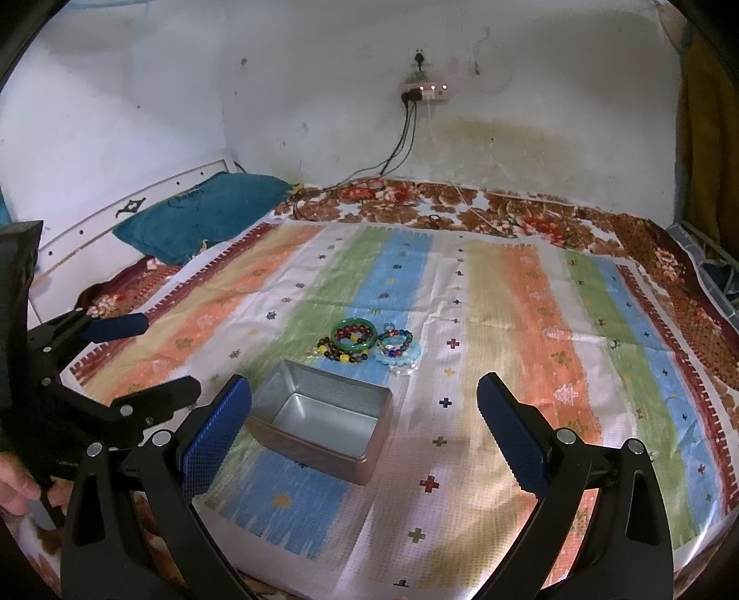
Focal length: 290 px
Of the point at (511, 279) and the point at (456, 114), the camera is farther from the point at (456, 114).
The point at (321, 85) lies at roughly 0.902 m from the camera.
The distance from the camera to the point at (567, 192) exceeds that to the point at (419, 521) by 0.624 m.
